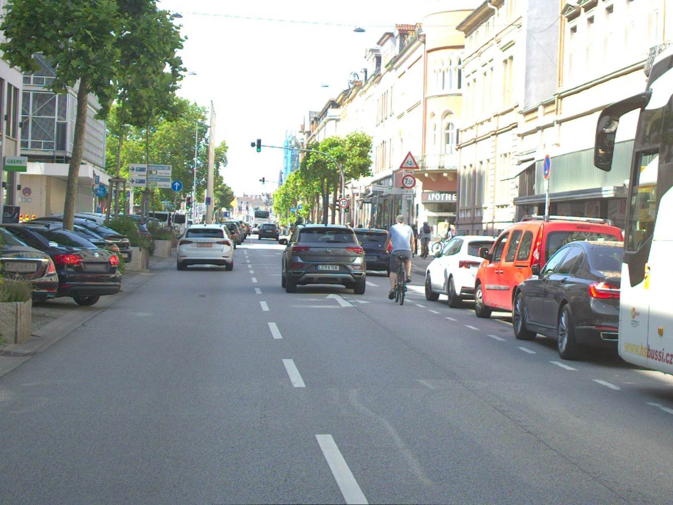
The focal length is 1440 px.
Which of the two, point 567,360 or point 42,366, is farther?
point 567,360

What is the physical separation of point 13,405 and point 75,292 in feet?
42.0

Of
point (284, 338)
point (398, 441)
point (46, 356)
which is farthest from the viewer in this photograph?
point (284, 338)

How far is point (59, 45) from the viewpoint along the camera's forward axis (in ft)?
103

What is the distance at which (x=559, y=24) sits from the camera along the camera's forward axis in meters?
60.6

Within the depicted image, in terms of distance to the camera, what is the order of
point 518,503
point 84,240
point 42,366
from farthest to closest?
point 84,240 > point 42,366 > point 518,503

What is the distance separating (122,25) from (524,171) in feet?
118

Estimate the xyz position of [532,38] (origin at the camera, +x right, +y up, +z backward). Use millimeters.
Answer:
(8428, 9114, -61987)

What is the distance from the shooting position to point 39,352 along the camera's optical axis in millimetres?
17395

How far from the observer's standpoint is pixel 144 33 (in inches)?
1210

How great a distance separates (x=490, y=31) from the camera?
241ft

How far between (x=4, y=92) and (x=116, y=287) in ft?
149

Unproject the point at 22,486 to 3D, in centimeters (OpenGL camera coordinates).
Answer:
(-186, -138, -854)

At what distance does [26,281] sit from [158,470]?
10711 millimetres

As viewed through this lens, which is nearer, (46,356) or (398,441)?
(398,441)

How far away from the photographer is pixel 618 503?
8.23 m

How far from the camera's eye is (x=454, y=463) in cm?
952

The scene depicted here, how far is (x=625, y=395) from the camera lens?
1414cm

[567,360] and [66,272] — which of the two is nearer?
[567,360]

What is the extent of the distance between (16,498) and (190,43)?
78.6ft

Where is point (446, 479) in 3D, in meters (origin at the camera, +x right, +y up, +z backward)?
(0.68, -1.39, -8.91)

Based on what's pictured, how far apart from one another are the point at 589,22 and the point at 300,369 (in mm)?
38019

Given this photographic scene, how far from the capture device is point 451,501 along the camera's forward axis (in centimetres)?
820
